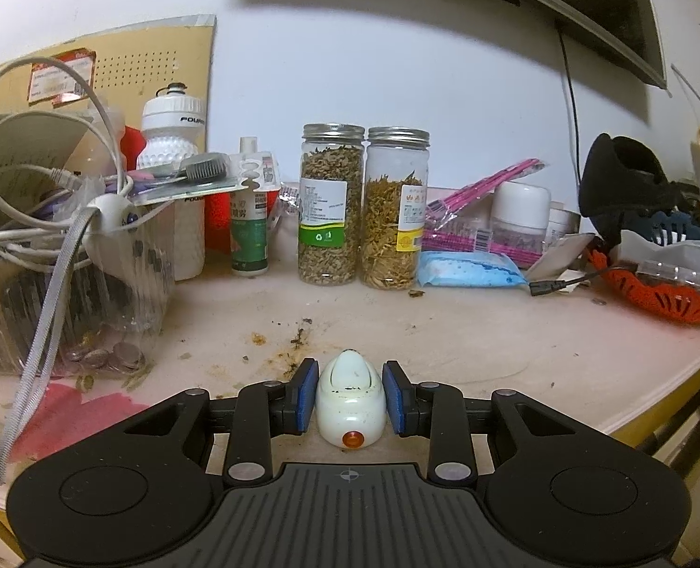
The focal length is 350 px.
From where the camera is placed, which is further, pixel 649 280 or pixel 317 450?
pixel 649 280

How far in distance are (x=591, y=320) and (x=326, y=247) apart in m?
0.262

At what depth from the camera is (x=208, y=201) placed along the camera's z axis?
1.101 ft

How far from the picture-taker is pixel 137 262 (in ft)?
0.562

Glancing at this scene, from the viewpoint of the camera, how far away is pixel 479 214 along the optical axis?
0.435 metres

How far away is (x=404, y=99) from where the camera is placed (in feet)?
1.479

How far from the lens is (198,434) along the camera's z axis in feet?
0.255

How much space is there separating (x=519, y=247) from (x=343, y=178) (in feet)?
0.811

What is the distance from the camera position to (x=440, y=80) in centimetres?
45.2

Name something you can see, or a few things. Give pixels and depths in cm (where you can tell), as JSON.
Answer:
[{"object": "blue pack", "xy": [469, 270], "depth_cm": 33.7}, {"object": "pale tabletop", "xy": [469, 343], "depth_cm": 23.1}, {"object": "orange basket", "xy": [656, 296]}, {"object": "green spray bottle", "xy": [249, 216], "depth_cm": 32.0}]

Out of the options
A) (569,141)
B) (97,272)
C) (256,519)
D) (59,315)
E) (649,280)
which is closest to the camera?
(256,519)

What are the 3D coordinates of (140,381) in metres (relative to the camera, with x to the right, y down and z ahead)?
(-0.116, 0.054, 0.163)

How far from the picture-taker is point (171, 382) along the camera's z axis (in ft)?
0.549

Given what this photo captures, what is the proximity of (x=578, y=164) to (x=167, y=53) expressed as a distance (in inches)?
28.50

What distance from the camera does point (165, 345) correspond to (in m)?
0.202

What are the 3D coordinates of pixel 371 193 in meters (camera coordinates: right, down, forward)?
(0.019, -0.081, 0.305)

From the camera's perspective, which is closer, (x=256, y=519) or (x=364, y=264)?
(x=256, y=519)

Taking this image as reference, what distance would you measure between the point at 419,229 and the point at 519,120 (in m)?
0.376
